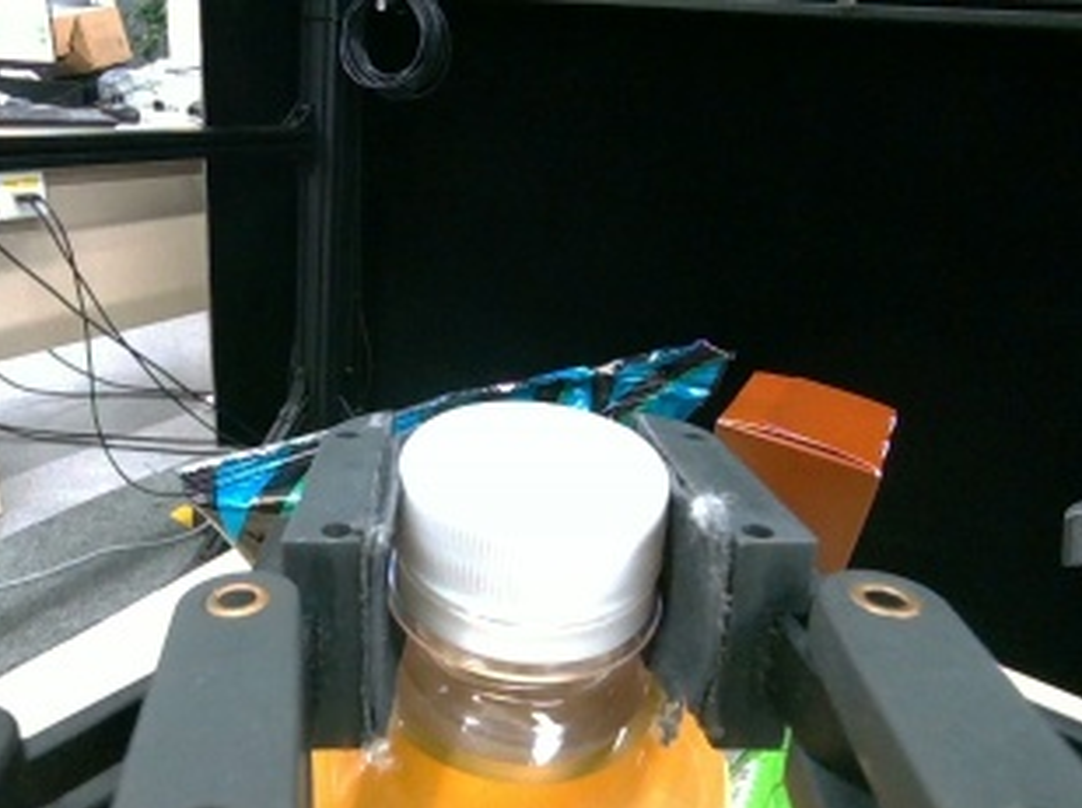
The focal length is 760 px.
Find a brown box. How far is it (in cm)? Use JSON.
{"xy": [92, 47], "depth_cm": 168.5}
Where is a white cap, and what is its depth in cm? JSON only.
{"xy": [541, 585], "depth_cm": 7.2}
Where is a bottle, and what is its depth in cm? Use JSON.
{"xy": [519, 753], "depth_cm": 7.8}
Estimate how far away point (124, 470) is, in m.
1.746
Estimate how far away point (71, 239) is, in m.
1.444
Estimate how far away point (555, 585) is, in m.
0.072
